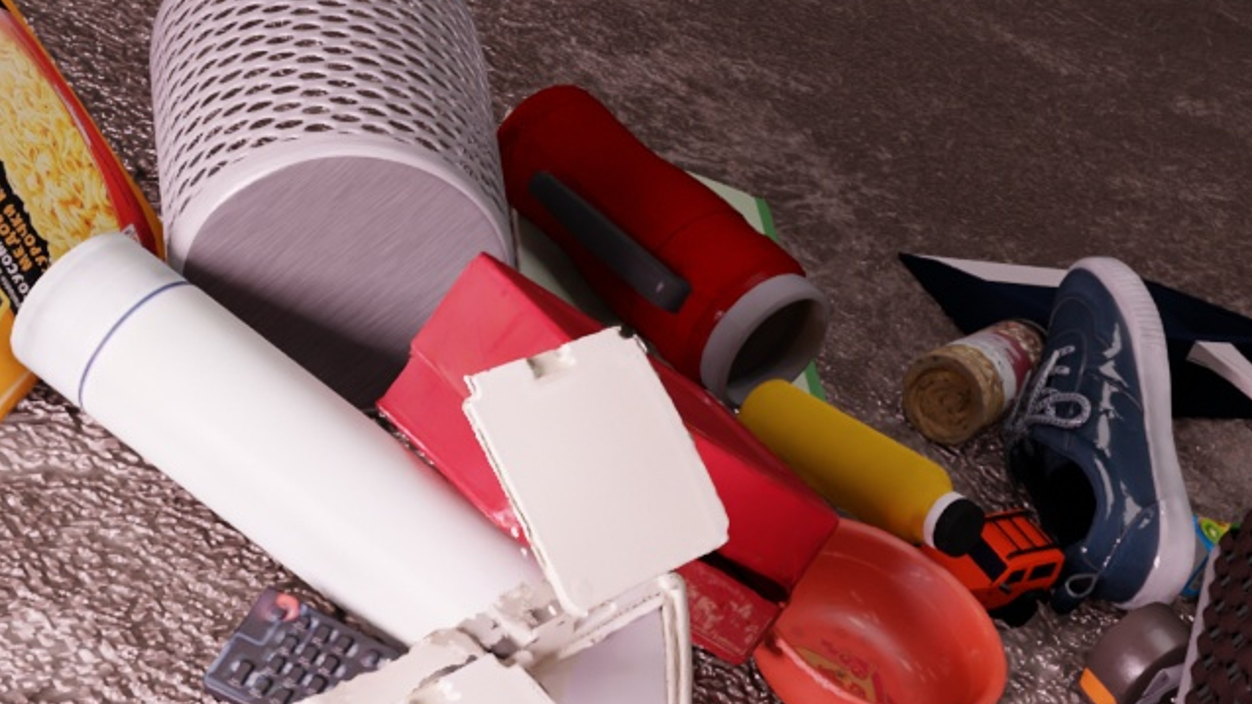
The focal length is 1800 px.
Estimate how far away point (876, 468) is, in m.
0.875
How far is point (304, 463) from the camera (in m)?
0.672
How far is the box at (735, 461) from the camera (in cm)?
73.4
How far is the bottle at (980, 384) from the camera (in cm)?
107.1
